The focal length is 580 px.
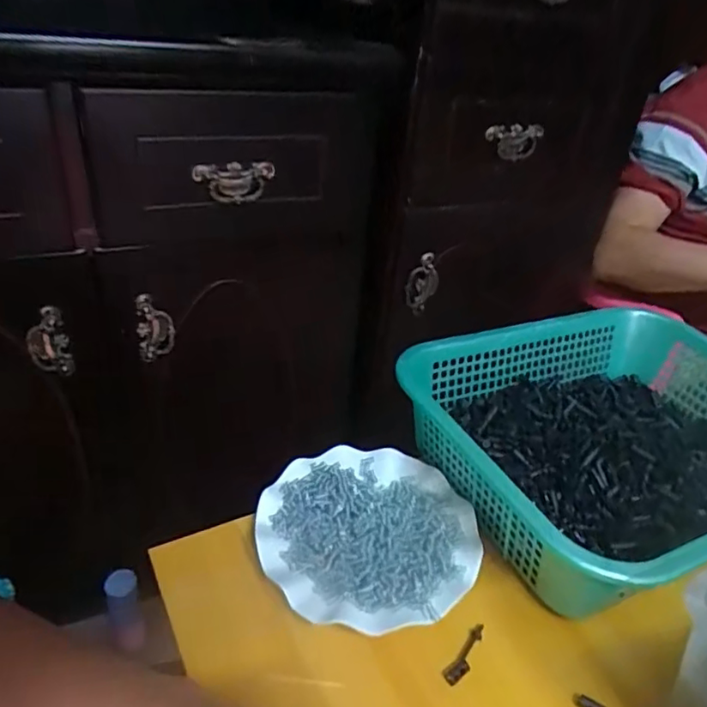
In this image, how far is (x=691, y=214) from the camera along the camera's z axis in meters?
0.955

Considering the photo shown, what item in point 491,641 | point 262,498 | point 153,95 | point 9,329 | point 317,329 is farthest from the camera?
point 317,329

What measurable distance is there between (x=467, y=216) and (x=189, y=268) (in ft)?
1.200

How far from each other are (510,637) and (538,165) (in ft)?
1.933

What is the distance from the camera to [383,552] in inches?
18.41

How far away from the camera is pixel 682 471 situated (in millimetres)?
540

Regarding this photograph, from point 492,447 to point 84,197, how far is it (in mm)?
464

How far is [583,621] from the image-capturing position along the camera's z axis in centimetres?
44.7

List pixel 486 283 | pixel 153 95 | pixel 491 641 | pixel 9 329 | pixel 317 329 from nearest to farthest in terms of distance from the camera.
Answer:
pixel 491 641 < pixel 153 95 < pixel 9 329 < pixel 317 329 < pixel 486 283

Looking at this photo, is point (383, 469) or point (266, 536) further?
point (383, 469)

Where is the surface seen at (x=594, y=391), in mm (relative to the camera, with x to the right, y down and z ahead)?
(281, 45, 678)

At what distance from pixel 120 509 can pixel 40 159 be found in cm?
49.4

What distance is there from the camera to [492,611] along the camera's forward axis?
448 millimetres

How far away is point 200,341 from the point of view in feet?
2.416

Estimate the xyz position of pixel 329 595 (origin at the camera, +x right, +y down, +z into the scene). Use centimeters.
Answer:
(-1.8, 18.2, 43.4)

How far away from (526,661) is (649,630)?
0.324ft

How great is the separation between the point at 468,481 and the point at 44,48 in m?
0.508

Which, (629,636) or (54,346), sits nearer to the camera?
(629,636)

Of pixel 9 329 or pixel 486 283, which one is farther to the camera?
pixel 486 283

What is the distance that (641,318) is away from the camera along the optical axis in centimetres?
69.9

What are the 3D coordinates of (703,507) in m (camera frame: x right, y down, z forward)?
(0.303, 0.133, 0.501)

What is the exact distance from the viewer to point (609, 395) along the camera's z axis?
66.7cm

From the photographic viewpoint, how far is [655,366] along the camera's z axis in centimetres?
72.8
